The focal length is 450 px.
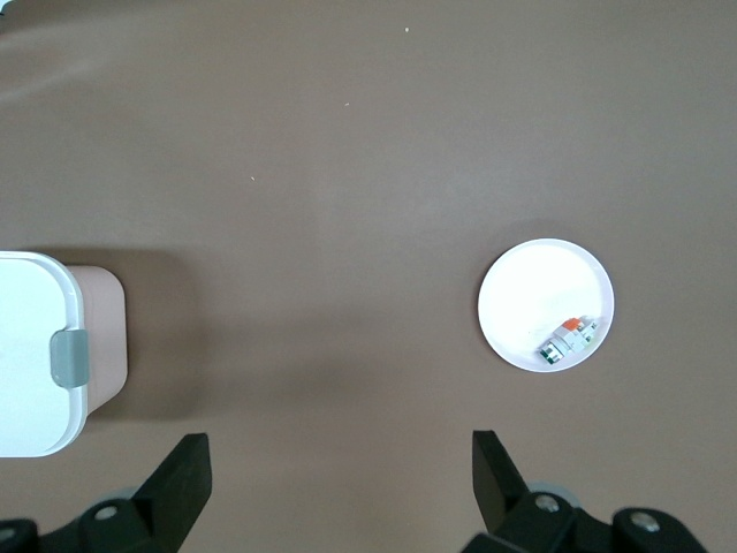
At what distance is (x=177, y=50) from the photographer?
61.7 centimetres

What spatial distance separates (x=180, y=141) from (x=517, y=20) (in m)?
0.495

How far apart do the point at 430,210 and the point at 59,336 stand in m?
0.477

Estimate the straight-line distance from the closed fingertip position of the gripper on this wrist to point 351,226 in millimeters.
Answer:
483

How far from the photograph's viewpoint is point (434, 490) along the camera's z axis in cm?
65.4

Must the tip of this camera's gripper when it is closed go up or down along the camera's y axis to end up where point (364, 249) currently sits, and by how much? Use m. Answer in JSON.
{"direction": "up", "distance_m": 0.100}

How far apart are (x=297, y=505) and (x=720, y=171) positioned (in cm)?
76.6

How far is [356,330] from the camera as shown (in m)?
0.639

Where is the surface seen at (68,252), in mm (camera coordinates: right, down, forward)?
(-442, -37, 645)

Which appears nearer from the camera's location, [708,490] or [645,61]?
[645,61]

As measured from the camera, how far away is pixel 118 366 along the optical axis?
614 mm

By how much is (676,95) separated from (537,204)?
23.6 centimetres

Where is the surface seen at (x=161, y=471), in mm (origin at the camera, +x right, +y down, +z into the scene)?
(-58, 54, 123)

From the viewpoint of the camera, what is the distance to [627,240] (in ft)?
2.023

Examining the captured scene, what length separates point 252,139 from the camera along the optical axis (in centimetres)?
62.3

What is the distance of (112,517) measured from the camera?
0.102 m

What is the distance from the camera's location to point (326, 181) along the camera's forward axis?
625 mm

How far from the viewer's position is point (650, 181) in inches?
23.98

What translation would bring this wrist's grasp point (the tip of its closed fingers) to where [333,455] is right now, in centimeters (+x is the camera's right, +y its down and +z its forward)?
(-4.5, 20.2, 49.1)

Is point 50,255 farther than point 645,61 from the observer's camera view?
Yes

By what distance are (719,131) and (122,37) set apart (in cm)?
83.4

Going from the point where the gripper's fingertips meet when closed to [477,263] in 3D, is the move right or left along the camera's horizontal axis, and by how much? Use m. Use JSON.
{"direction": "right", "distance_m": 0.160}

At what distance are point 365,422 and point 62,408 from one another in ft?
1.238

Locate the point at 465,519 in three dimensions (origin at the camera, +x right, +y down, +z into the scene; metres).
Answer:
(0.140, 0.357, 0.655)

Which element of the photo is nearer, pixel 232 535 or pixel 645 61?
pixel 645 61
